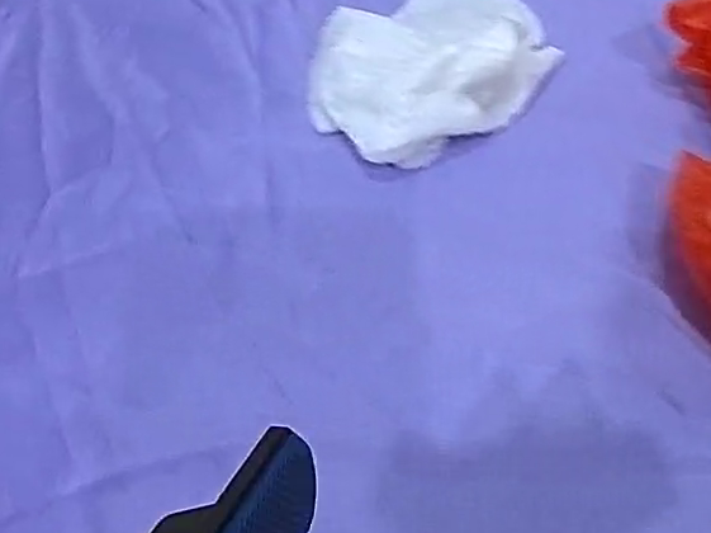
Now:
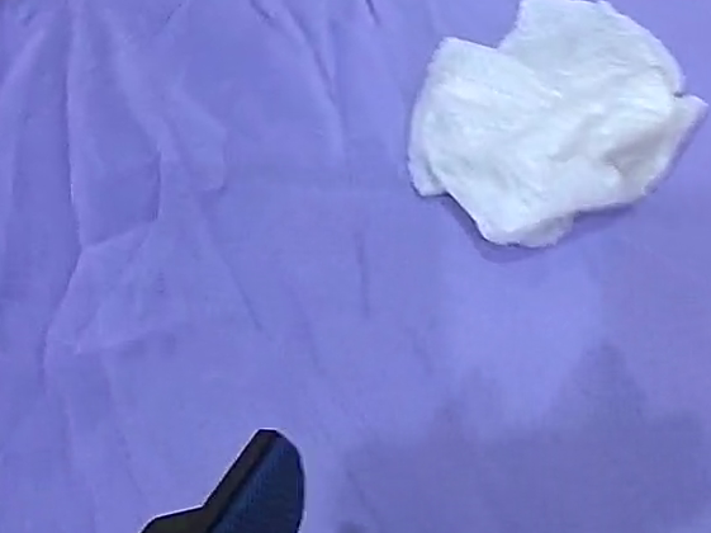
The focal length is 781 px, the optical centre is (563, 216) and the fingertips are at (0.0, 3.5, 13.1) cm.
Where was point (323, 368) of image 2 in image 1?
[241, 270]
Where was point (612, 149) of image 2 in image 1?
[467, 83]
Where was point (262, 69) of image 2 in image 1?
[198, 47]
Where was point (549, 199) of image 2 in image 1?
[414, 124]
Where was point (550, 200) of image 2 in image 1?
[415, 124]
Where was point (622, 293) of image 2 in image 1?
[482, 202]
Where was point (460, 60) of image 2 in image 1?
[351, 25]
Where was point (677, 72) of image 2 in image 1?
[537, 28]
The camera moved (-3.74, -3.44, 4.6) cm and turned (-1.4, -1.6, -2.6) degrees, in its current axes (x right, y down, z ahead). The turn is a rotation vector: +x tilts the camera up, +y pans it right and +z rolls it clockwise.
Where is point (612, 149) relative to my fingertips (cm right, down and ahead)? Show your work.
Same point in image 1: (467, 83)
Lens distortion: small
Corrected for the turn = (467, 83) rotated by (1.4, 1.6, 2.6) degrees = (495, 60)
Parallax in x = 495 − 612 = -117 px
Pixels from centre = 495 − 563 = -68 px
Depth = (focal length × move right − pixels from centre × move ahead) ÷ parallax = (781 × (-3.74) − (-68) × 4.6) ÷ (-117) = (-2920.94 − (-312.8)) ÷ (-117) = -2608.14 ÷ (-117) = 22.3 cm
Right of the camera = (x − centre x) × depth ÷ focal length = (612 − 563) × 22.3 ÷ 781 = 1.4 cm
Down from the camera = (y − centre y) × depth ÷ focal length = (149 − 216) × 22.3 ÷ 781 = -1.9 cm
From the fingertips = (right, down, depth) − fingertips = (1.4, -1.9, 22.3) − (0.0, 3.5, 13.1) = (1.4, -5.4, 9.2) cm
Would closing now pinch that exact spot? no
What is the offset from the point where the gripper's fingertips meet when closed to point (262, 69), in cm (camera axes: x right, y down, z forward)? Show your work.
Same point in image 1: (198, 47)
Lens distortion: too large to triangulate
Depth by eye ≈ 26.8 cm
Right of the camera ≈ -11.0 cm
Down from the camera ≈ -5.4 cm
From the fingertips = (right, down, depth) − fingertips = (-11.0, -5.4, 26.8) − (0.0, 3.5, 13.1) = (-11.0, -8.9, 13.7) cm
Would closing now pinch that exact spot? no
